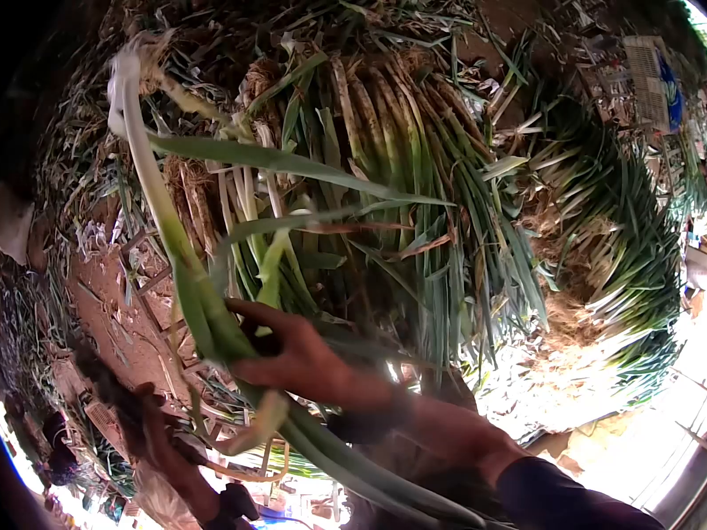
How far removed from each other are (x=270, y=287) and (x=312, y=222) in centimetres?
14.6

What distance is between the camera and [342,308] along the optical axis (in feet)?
2.149

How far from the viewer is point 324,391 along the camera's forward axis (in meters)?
0.226

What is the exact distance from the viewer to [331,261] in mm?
632

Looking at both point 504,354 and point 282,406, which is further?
point 504,354

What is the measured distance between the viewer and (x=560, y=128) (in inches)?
37.77

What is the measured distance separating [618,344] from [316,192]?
5.349 feet

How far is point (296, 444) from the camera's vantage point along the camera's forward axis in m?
0.211

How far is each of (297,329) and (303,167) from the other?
0.282 m

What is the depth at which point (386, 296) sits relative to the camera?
67.3 cm

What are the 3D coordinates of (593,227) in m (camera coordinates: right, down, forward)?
(1.123, -0.186, 0.898)

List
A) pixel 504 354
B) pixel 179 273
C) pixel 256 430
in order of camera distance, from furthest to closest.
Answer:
pixel 504 354 → pixel 179 273 → pixel 256 430

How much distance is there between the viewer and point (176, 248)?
0.710 ft

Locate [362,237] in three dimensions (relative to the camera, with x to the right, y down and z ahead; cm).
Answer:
(2.1, -6.5, 63.9)

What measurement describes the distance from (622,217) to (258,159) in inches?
61.21

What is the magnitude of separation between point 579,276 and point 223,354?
4.494 ft

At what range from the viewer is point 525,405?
4.347 ft

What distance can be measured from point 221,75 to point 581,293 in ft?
5.934

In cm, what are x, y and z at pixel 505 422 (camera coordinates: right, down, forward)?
(96.6, 103.6, 134.8)

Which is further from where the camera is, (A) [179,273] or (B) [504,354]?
(B) [504,354]

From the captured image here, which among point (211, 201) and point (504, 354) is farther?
point (504, 354)

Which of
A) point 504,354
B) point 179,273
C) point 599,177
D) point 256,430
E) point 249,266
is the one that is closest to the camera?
point 256,430

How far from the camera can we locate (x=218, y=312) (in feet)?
0.756
